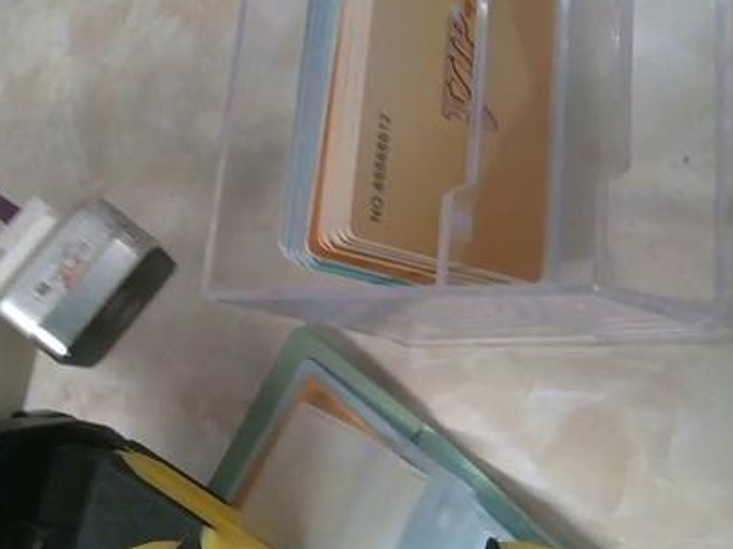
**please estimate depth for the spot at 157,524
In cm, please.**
17.1 cm.

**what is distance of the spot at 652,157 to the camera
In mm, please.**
188 mm, roughly.

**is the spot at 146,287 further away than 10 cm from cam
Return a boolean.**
True

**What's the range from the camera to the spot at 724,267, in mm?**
Depth: 170 mm.

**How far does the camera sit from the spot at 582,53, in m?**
The depth is 0.208 m.

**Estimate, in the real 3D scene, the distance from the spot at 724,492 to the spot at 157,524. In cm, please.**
13.3 cm

